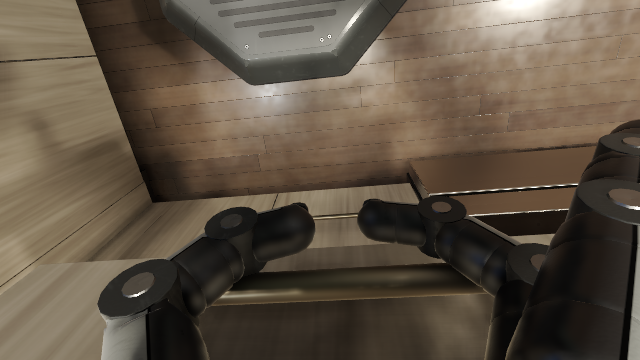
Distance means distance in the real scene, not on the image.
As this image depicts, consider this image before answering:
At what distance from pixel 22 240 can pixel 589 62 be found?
1.346 m

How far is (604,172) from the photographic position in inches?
2.93

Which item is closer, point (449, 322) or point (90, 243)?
point (449, 322)

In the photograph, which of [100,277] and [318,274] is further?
[100,277]

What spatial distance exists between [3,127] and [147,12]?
45.9cm

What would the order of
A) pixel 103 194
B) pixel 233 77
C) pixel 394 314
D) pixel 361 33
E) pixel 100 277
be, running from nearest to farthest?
pixel 394 314 < pixel 100 277 < pixel 361 33 < pixel 103 194 < pixel 233 77

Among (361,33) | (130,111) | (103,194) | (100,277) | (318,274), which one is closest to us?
(318,274)

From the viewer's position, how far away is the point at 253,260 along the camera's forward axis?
0.111 metres

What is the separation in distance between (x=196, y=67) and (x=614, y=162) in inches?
37.52

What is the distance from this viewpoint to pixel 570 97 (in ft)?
2.799

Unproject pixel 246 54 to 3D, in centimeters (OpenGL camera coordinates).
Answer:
(-14.6, 24.9, -61.2)

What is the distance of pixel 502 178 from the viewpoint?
2.448 feet

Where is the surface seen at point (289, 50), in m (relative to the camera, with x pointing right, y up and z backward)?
(-0.060, 0.254, -0.605)

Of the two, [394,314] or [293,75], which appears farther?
[293,75]

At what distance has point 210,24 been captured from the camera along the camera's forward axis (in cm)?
59.2

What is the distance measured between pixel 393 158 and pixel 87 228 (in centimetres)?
81.5

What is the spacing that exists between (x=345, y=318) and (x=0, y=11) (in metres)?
0.806

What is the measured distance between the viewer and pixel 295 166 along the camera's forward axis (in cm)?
98.0

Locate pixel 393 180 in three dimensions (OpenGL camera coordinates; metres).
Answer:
(0.235, -0.002, -0.983)

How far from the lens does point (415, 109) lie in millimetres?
888

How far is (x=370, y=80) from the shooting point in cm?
86.2

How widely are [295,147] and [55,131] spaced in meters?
0.568

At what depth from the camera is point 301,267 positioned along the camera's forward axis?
0.557 ft
